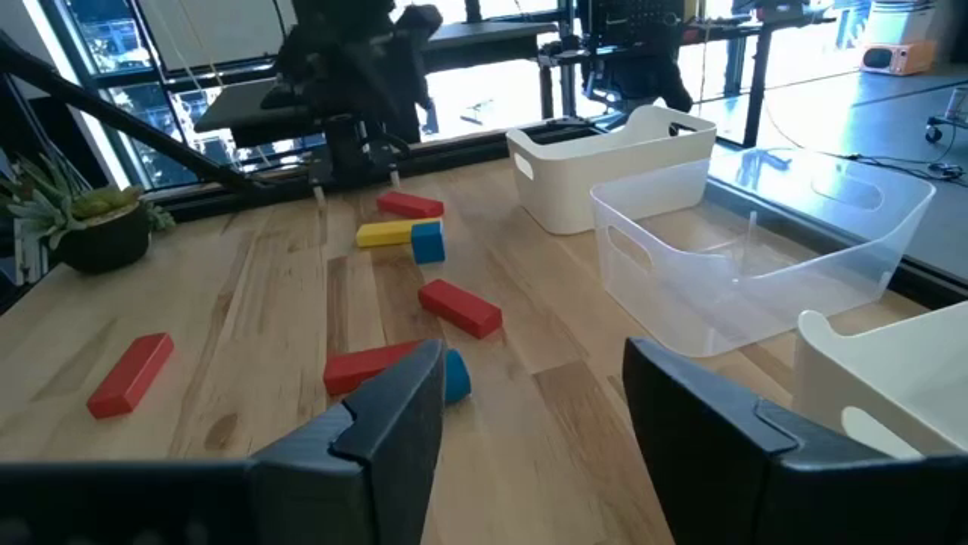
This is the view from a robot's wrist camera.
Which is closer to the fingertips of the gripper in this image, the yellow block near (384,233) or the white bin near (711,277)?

the white bin

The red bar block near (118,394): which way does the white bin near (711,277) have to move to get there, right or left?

left

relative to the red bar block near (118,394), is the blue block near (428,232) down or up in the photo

up

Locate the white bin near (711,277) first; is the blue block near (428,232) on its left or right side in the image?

left

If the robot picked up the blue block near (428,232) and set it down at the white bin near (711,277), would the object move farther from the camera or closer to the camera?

closer

